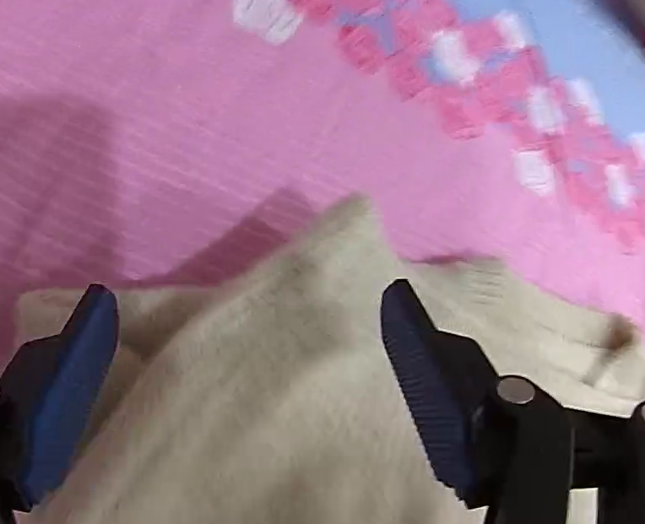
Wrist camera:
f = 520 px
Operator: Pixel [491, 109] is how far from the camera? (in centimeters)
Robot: Roughly 29.2 cm.
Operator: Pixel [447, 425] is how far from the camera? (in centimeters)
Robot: Roughly 8.6 cm.
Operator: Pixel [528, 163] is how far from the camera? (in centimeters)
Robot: Roughly 29.8 cm.
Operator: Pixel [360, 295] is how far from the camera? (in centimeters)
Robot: Roughly 20.1 cm.
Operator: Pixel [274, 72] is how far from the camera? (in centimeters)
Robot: Roughly 21.6 cm.
